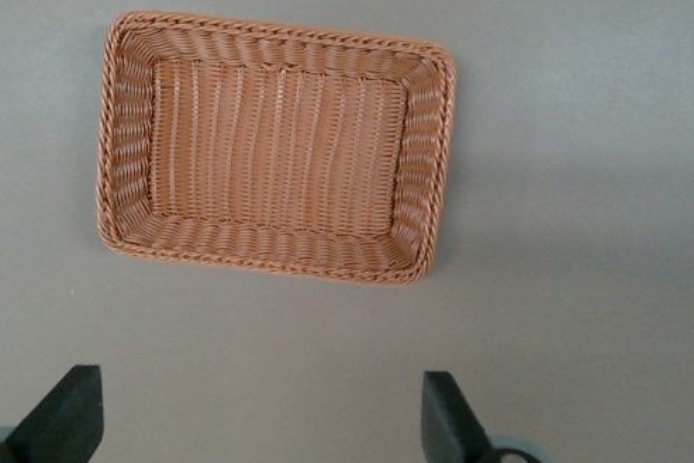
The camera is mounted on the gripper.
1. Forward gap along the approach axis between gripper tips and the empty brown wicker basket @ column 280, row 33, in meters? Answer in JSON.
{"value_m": 0.380}
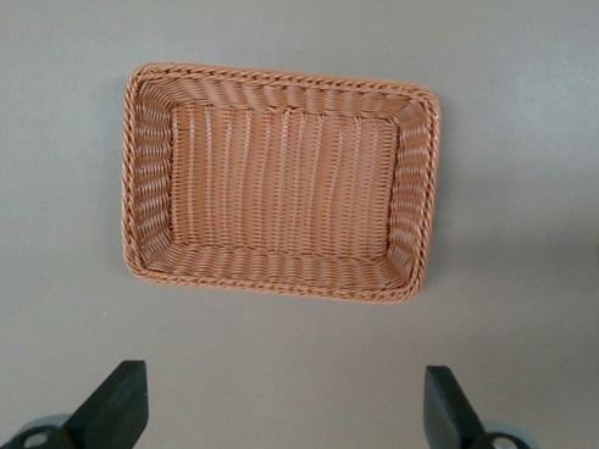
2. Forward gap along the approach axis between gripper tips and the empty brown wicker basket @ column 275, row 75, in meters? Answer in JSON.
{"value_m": 0.360}
